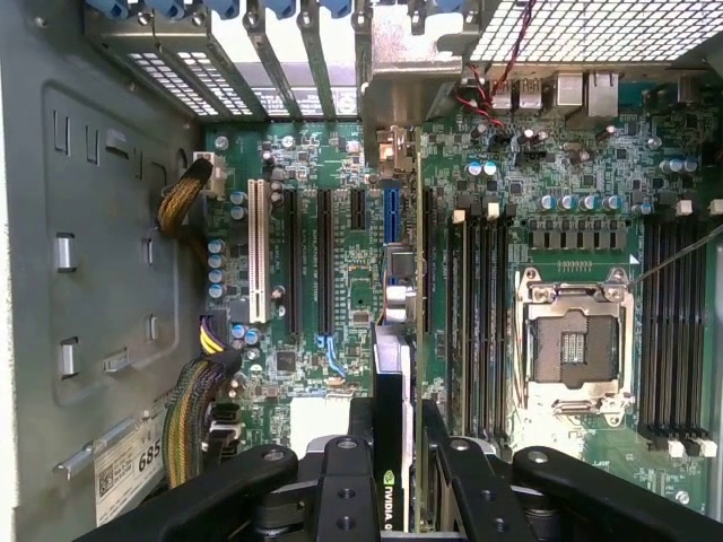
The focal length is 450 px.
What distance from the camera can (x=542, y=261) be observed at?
0.912ft

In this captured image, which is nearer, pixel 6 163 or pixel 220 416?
pixel 6 163

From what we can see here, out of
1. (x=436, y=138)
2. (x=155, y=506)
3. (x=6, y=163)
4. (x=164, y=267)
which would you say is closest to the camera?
(x=155, y=506)

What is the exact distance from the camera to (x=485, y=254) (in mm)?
275

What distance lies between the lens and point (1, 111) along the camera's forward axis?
0.13m

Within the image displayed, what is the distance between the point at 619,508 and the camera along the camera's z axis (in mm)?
87

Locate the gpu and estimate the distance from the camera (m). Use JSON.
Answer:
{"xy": [395, 385], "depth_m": 0.143}

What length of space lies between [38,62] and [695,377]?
1.214 ft

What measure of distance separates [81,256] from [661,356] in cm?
32.1

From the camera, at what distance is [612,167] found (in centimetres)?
27.5

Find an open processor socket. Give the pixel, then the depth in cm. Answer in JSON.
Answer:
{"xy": [571, 344], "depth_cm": 28.0}

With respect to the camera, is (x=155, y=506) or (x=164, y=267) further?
(x=164, y=267)

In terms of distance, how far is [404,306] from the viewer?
0.16 metres

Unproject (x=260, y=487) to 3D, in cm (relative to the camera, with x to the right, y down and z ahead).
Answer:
(-2.3, 4.7, 9.9)

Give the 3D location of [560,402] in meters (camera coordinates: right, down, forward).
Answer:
(0.126, 0.080, 0.280)

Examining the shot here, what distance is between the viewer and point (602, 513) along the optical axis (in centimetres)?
8.9

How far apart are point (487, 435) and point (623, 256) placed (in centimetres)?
14.1

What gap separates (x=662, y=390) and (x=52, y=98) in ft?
1.15

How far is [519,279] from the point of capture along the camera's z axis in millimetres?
278
